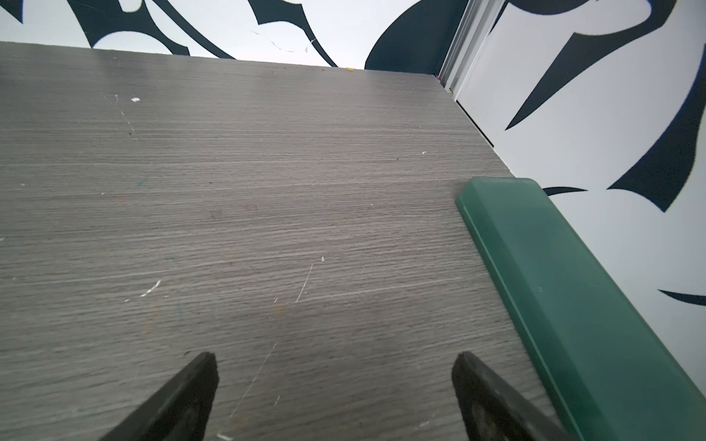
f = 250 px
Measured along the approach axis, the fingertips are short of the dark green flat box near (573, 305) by 5 centimeters.
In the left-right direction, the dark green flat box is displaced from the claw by 15 centimeters right.
